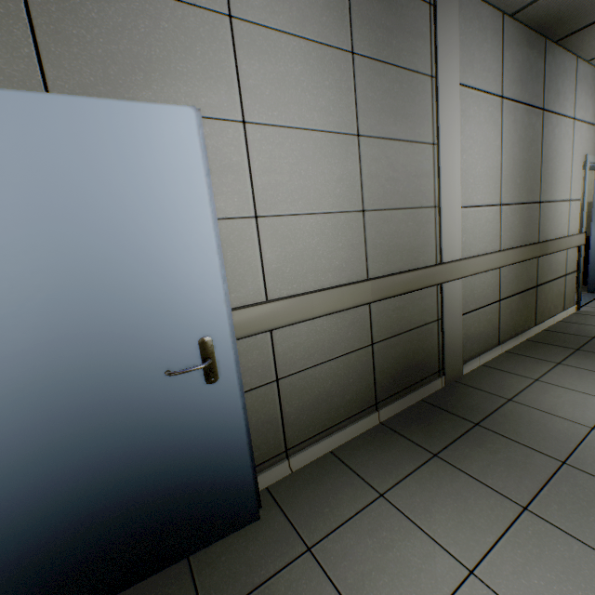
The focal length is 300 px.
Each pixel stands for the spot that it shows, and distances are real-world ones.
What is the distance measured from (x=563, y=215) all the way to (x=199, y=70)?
468 cm

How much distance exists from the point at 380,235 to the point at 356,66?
1093 millimetres

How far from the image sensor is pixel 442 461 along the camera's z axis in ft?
6.18

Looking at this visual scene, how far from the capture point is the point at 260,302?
1676 mm

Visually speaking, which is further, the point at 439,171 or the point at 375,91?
the point at 439,171

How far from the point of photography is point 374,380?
2.29 m

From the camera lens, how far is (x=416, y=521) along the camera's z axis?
152 centimetres

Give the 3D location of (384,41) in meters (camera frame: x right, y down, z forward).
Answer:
(0.59, -1.74, 2.02)

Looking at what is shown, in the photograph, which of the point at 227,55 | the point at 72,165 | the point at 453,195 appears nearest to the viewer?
the point at 72,165

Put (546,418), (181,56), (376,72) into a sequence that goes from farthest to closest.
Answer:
(546,418), (376,72), (181,56)

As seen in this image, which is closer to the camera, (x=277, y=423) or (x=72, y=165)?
(x=72, y=165)

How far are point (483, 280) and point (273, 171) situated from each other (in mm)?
2477

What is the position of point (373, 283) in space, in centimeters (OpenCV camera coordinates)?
(54, -10, 212)

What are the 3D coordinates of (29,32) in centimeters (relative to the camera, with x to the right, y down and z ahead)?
(-100, -99, 111)

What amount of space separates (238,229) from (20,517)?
1.48m

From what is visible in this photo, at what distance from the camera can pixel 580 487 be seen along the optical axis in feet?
5.25

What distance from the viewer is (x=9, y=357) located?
105 centimetres

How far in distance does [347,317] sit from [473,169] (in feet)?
6.35

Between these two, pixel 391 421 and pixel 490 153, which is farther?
pixel 490 153

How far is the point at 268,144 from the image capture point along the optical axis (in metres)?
1.65

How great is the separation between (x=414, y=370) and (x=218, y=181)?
6.93 feet

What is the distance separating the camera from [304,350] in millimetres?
1919

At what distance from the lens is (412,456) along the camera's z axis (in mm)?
1950
